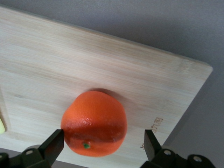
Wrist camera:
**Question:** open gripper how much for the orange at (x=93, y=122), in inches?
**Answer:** 2.8 in.

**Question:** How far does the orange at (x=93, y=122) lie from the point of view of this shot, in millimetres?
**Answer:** 133 mm.

